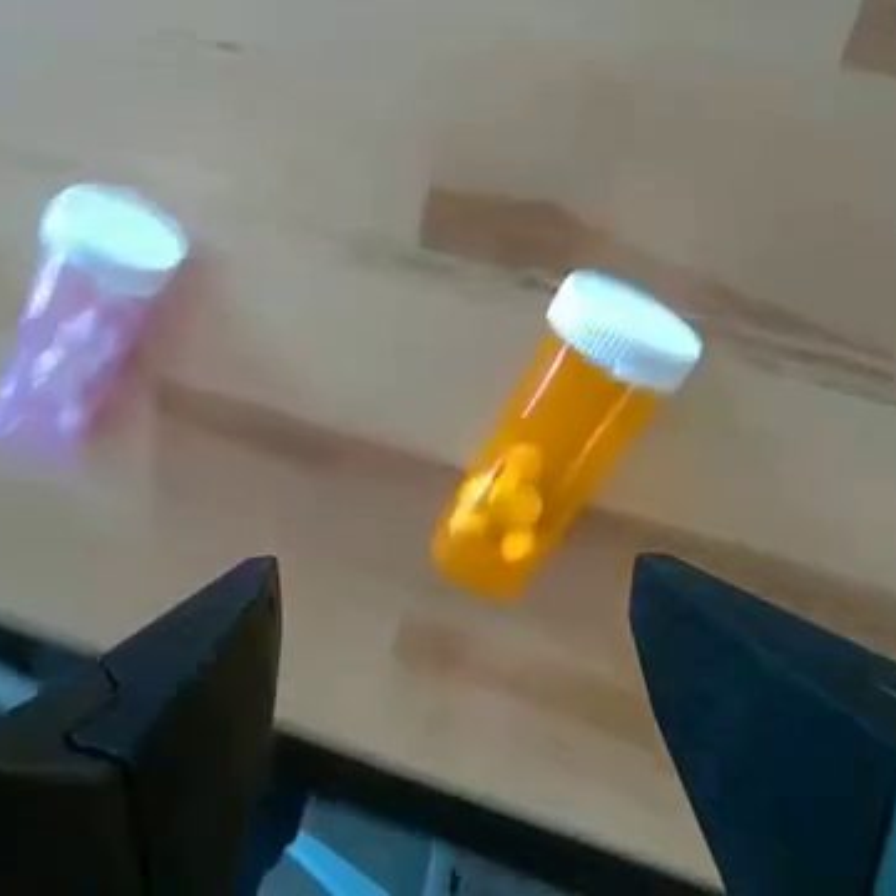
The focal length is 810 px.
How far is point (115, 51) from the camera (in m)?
0.162
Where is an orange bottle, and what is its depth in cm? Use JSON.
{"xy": [561, 436], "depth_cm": 14.3}
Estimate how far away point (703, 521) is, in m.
0.163
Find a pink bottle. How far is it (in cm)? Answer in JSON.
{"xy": [80, 317], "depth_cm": 18.0}
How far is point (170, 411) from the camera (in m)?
0.194
